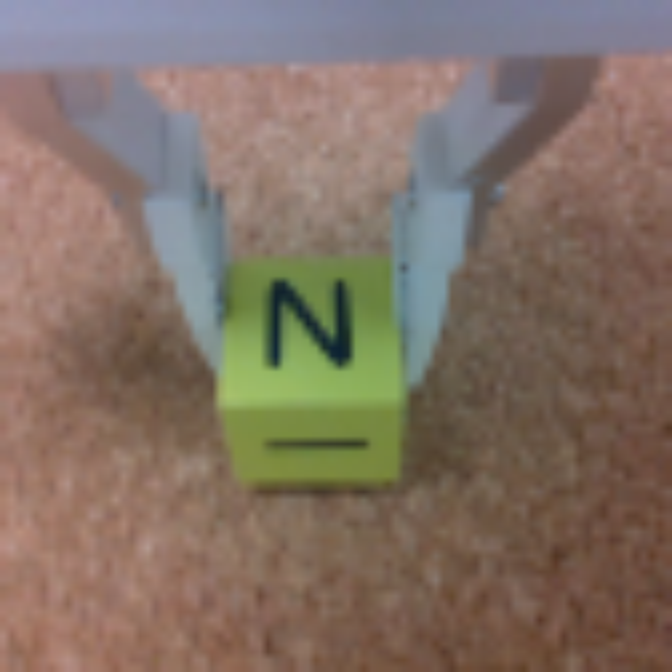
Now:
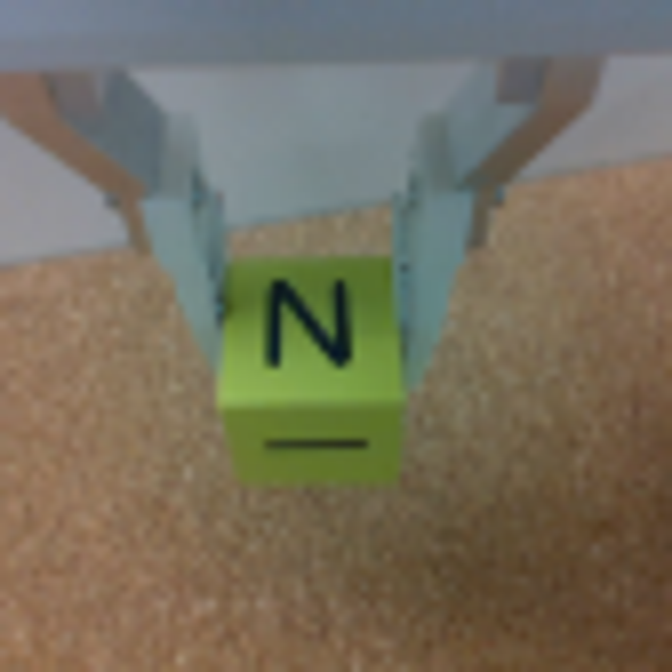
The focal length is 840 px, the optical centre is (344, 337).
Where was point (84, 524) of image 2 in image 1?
[15, 329]
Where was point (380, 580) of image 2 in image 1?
[480, 437]
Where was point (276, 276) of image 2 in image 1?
moved
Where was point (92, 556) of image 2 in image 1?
[20, 375]
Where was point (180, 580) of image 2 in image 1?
[152, 418]
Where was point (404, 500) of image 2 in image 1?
[524, 319]
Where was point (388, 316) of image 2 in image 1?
moved
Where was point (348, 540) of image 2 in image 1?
[428, 374]
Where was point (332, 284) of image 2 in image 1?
moved
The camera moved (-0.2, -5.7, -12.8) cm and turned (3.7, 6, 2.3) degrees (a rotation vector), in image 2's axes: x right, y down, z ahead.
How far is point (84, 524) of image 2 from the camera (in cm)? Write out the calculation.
Same point in image 1: (15, 329)
Lens distortion: small
With the camera's turn undone = (15, 329) rotated by (-3.7, -6, -2.3) degrees = (-91, 400)
Disparity in x = -91 - 84 = -175 px
Pixels from centre = -91 - 344 = -435 px
Depth = (focal length × move right - pixels from centre × move ahead) / disparity = (840 × (-0.2) - (-435) × (-12.8)) / (-175) = (-168 - 5568) / (-175) = -5736 / (-175) = 32.8 cm
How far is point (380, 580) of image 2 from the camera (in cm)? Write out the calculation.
Same point in image 1: (480, 437)
Lens distortion: small
With the camera's turn undone = (480, 437) rotated by (-3.7, -6, -2.3) degrees = (397, 487)
Disparity in y = 487 - 580 = -93 px
Pixels from centre = 487 - 337 = 150 px
Depth = (focal length × move down - pixels from centre × move ahead) / disparity = (840 × (-5.7) - 150 × (-12.8)) / (-93) = (-4788 - (-1920)) / (-93) = -2868 / (-93) = 30.8 cm
